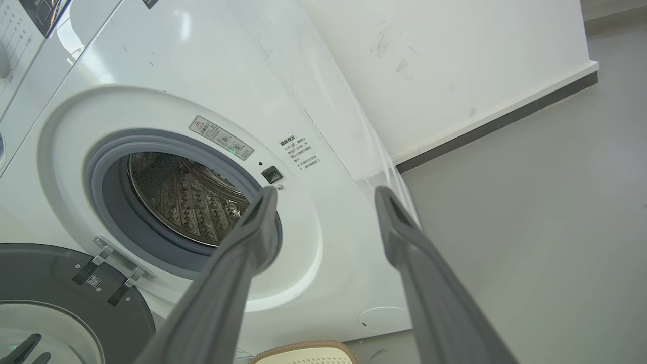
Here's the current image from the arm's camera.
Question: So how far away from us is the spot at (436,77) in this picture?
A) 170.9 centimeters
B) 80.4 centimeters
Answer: B

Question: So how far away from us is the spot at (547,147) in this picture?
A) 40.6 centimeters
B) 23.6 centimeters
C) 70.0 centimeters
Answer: C

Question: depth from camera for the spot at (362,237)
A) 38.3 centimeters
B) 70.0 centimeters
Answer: A

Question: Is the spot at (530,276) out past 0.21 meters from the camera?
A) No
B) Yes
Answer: B

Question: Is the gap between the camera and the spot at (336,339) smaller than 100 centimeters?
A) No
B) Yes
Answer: B

